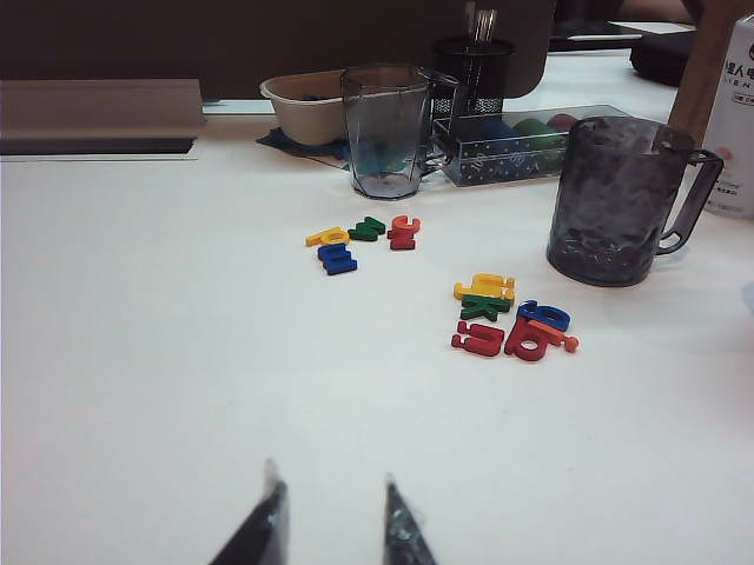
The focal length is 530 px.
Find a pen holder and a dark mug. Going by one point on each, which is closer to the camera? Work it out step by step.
Pen holder: pixel (477, 64), depth: about 57.4 cm
Dark mug: pixel (624, 165), depth: about 33.0 cm
Comparison: 33.0 < 57.4
Closer: dark mug
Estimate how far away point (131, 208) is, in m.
0.466
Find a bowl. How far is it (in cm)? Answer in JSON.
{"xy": [312, 123], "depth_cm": 54.1}
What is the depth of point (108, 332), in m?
0.331
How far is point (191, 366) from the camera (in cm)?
30.7
